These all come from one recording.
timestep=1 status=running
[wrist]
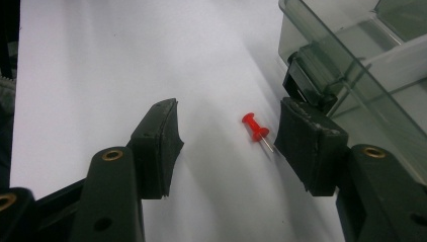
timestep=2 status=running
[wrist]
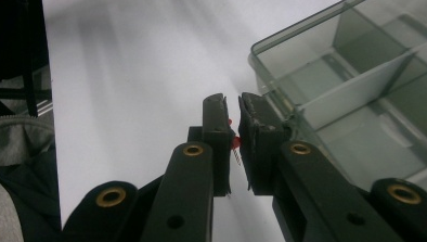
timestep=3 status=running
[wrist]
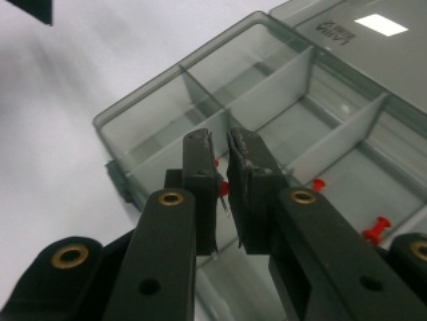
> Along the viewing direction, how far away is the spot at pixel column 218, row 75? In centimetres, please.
20.6 cm
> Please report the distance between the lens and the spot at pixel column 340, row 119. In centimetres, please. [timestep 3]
18.9 cm
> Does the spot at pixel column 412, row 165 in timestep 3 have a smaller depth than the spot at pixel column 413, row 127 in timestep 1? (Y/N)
N
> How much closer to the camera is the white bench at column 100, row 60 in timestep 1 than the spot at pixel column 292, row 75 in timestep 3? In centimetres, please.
2.7 cm
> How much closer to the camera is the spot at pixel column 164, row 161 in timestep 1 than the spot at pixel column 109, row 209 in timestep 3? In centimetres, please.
11.3 cm
